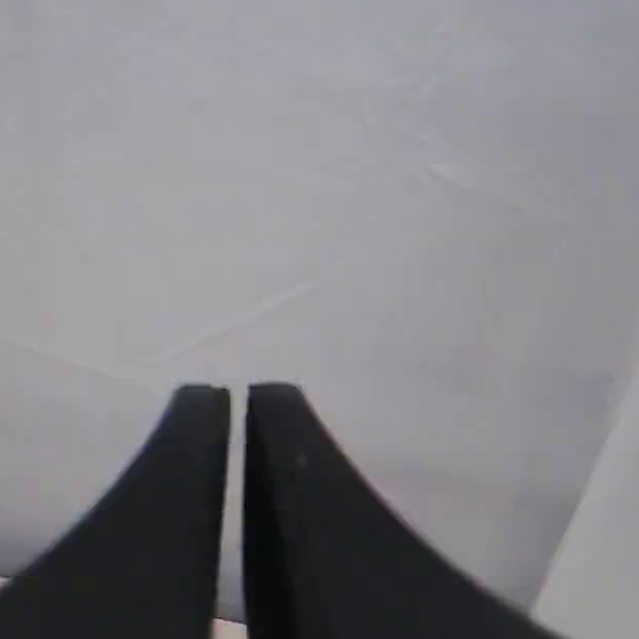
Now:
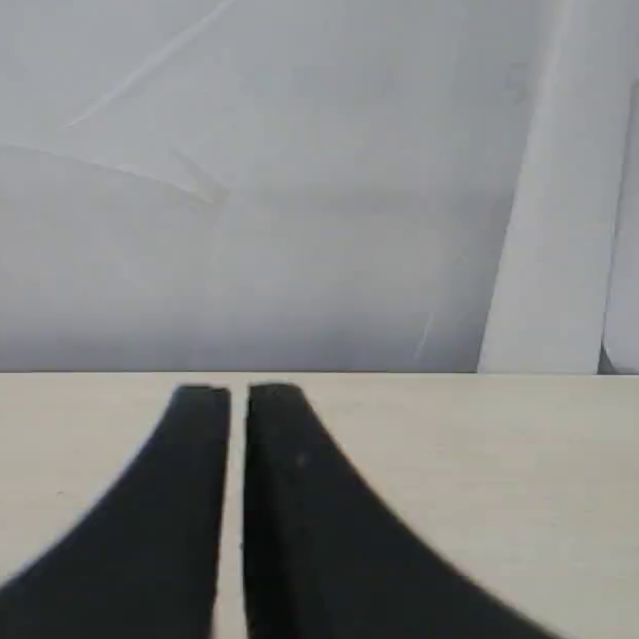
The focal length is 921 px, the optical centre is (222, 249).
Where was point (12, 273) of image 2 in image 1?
[73, 482]
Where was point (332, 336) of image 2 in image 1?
hidden
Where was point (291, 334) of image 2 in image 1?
hidden
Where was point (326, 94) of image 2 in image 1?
[402, 372]
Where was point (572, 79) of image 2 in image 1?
out of view
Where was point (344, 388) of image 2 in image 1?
out of view
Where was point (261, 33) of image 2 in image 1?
[348, 307]
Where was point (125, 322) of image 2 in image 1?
hidden
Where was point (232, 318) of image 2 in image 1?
hidden
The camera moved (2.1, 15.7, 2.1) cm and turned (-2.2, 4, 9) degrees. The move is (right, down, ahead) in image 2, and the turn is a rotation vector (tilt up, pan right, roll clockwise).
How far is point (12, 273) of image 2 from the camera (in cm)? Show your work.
In image 1: (73, 482)
Lens distortion: small
Corrected for the turn = (73, 482) rotated by (2.2, -4, -9) degrees = (44, 473)
Disparity in y = 473 - 273 = 200 px
Pixels from centre = 473 - 249 = 224 px
Depth = (focal length * move down - pixels from centre * move ahead) / disparity = (921 * 15.7 - 224 * 2.1) / 200 = (14459.7 - 470.4) / 200 = 13989.3 / 200 = 69.9 cm
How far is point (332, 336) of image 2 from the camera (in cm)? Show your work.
In image 1: hidden, so can't triangulate
Depth by eye: about 71.4 cm
